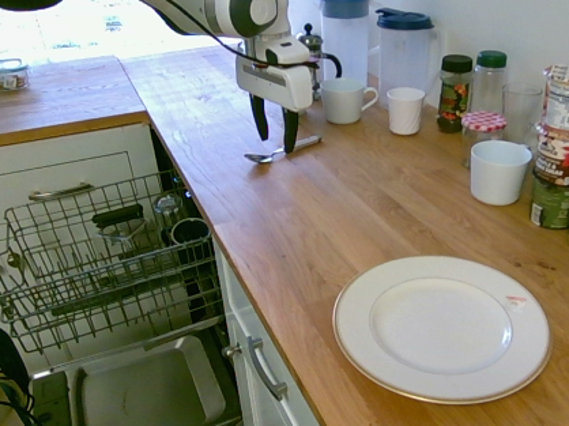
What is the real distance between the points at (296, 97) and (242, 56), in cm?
16.8
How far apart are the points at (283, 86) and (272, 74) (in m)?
0.04
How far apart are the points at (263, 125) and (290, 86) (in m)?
0.17
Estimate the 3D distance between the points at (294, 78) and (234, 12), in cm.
14.9
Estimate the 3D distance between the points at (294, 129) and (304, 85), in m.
0.10
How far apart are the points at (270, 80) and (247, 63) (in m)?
0.08
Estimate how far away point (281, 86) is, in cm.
92.8
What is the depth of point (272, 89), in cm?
95.1
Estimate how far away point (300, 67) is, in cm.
90.5
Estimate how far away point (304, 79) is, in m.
0.91
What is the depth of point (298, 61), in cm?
89.6
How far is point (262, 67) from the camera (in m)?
0.93
